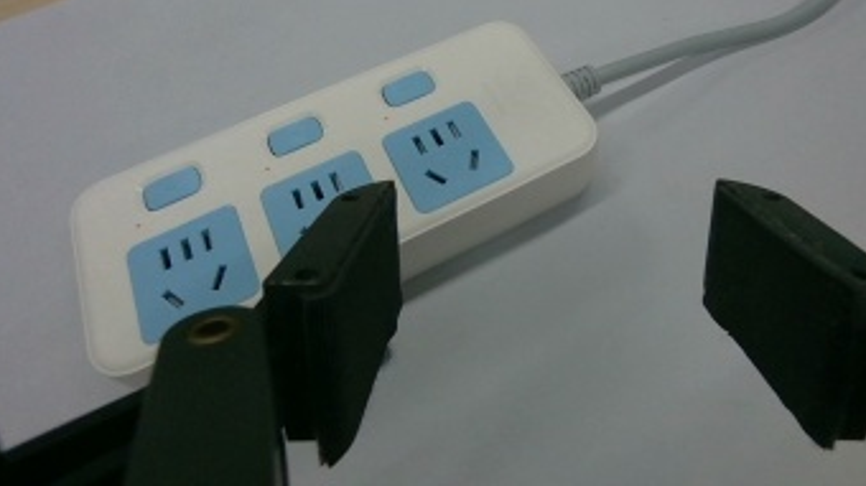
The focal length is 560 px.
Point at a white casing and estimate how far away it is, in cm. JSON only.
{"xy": [487, 67], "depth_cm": 20.1}
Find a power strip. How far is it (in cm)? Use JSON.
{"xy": [462, 123], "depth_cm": 18.8}
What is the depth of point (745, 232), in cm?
8.9
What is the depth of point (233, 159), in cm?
18.4
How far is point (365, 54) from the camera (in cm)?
24.7
